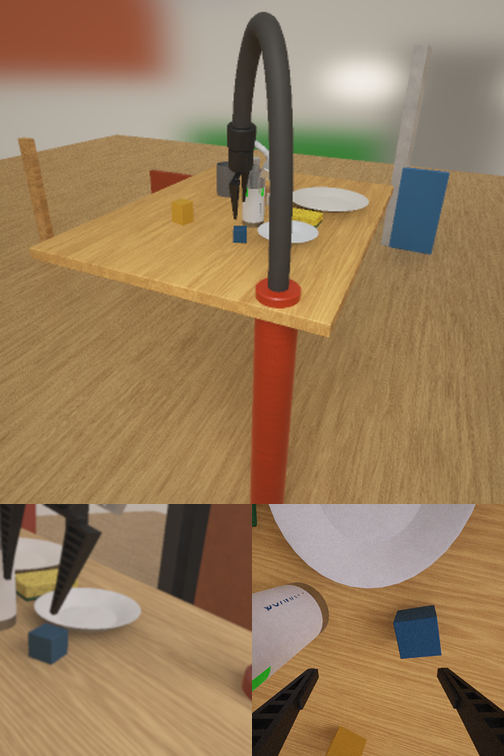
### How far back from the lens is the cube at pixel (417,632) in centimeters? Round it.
~15 cm

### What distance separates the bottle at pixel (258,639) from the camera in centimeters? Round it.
~11 cm

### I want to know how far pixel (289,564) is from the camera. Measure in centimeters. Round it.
~19 cm

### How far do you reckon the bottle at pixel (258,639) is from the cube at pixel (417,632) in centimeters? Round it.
~11 cm

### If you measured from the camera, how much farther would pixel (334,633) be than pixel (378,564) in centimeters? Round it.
~5 cm

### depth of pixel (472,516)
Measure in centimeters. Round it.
~14 cm

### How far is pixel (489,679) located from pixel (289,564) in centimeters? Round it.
~23 cm

